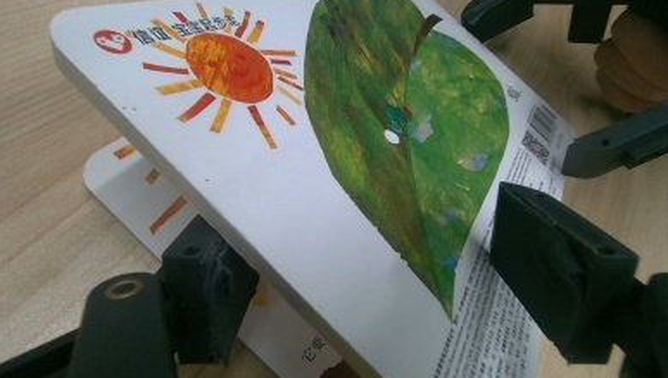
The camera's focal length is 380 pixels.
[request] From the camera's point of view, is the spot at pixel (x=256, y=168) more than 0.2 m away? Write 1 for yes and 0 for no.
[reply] 0
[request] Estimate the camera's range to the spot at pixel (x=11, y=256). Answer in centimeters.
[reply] 9.9 cm
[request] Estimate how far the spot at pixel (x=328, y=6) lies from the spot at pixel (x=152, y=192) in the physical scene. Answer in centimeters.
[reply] 8.4 cm
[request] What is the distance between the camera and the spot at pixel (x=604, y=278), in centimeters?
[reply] 6.3 cm
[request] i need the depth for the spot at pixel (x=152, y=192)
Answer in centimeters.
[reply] 11.9 cm
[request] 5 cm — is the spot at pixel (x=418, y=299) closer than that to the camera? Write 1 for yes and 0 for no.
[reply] 0
